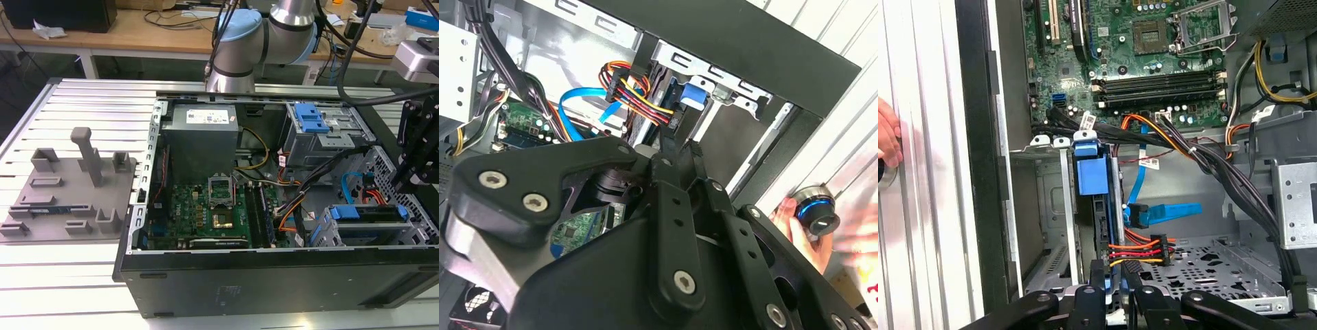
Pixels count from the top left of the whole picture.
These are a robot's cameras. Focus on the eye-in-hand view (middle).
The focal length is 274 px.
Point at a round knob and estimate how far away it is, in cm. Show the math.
Location: (815, 210)
Edges: (804, 187), (827, 234)
Span in pixels = √((827 - 804)² + (234 - 187)²) = 52 px
True span ≈ 7.8 cm
Distance from the camera = focal length · true span / span in pixels = 274 · 7.8 / 52 = 41.1 cm
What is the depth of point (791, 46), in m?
0.156
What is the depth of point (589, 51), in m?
0.312
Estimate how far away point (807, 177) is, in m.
0.426
